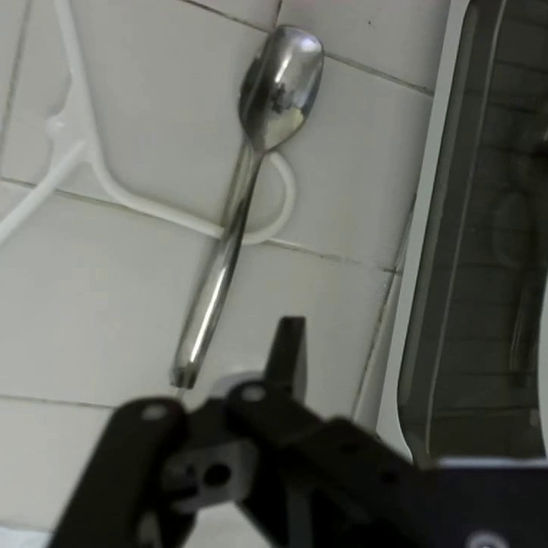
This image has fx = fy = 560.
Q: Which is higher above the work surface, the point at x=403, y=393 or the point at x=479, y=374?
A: the point at x=479, y=374
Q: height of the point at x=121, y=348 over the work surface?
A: 0.0 cm
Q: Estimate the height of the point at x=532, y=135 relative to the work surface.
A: 6.6 cm
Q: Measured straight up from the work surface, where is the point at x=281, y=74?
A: 2.8 cm
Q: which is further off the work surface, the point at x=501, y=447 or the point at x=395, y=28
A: the point at x=501, y=447
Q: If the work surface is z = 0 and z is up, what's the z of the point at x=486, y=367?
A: 6.8 cm
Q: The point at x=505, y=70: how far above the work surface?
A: 6.9 cm
